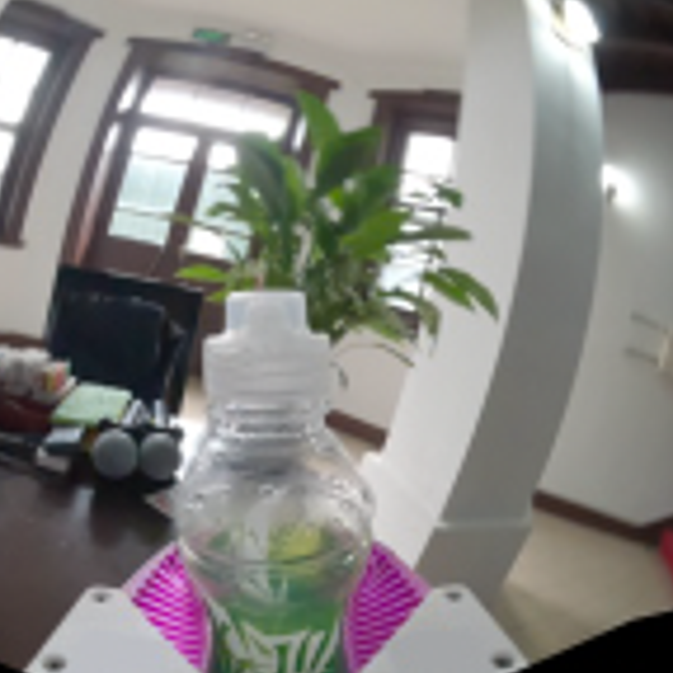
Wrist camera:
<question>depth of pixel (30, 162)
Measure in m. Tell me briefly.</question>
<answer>It's roughly 2.45 m from the lens.</answer>
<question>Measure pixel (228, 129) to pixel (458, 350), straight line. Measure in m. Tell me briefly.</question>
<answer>It comes to 3.11 m.</answer>
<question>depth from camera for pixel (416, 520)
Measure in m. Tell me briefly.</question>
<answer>About 1.20 m from the camera.</answer>
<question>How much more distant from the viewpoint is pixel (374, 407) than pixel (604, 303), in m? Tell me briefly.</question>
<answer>Roughly 0.84 m farther from the camera.</answer>
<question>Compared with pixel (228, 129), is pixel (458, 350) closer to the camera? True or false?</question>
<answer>True.</answer>
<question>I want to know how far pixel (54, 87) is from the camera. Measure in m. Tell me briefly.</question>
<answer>That's 2.36 m.</answer>
